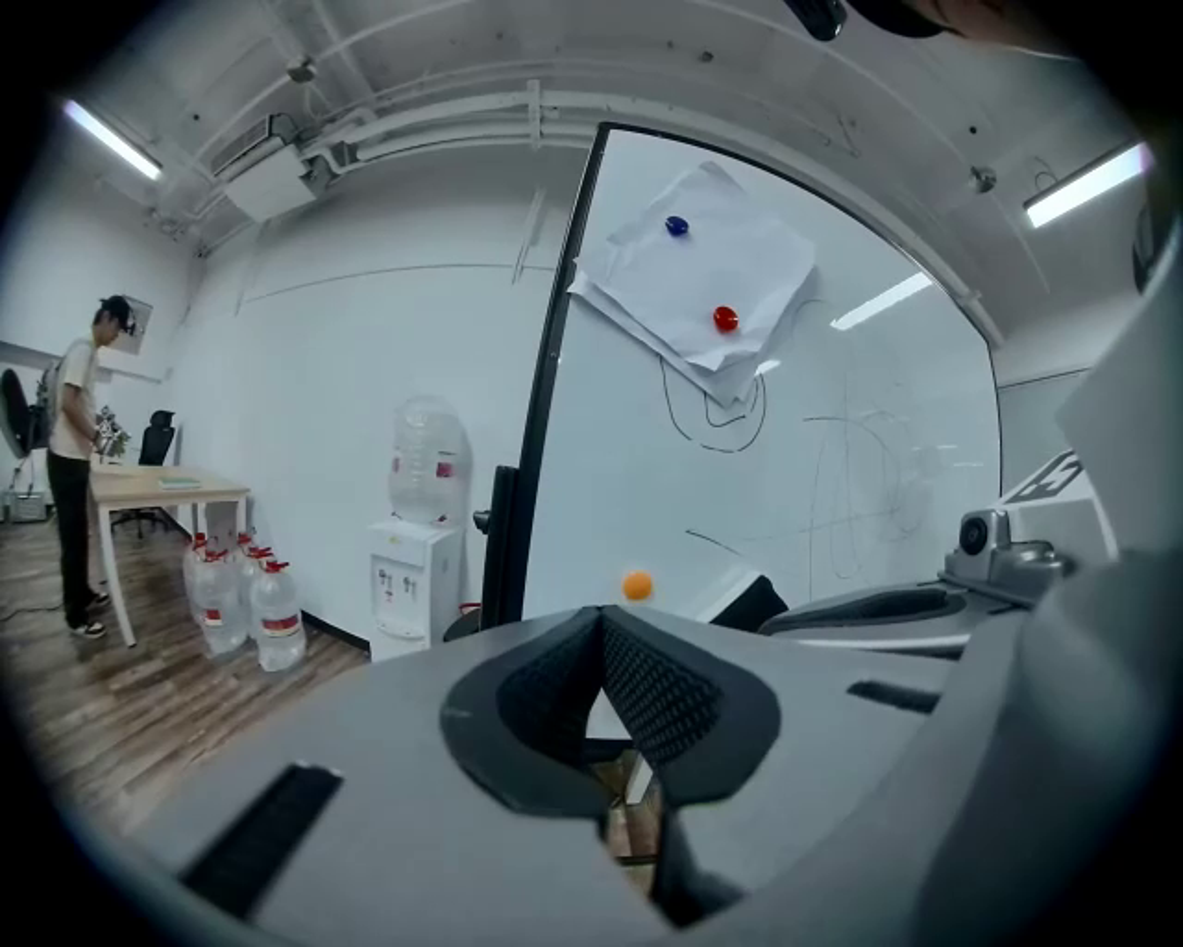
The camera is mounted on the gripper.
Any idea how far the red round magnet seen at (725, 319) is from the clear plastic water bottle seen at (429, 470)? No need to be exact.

107 centimetres

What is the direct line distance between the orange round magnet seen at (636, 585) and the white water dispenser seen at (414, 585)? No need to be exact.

100 centimetres

